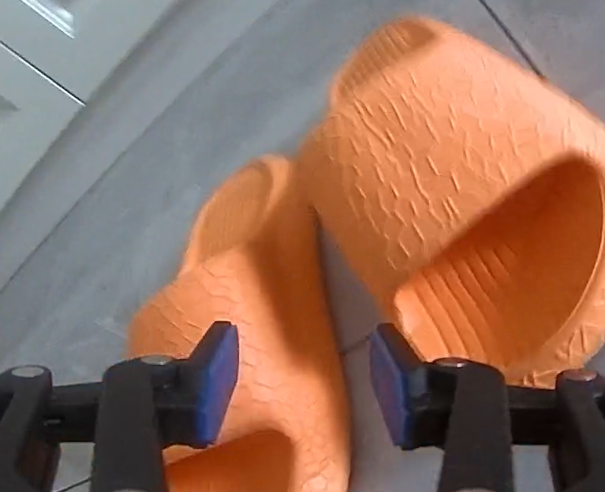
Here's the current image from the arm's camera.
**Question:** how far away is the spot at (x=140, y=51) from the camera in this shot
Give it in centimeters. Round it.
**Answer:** 60 cm

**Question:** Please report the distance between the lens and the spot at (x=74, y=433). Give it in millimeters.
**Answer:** 93 mm

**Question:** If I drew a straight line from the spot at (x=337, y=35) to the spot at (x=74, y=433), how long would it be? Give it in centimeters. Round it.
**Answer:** 41 cm

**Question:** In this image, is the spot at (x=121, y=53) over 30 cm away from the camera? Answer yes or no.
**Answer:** yes

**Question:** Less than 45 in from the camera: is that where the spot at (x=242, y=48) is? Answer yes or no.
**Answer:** yes

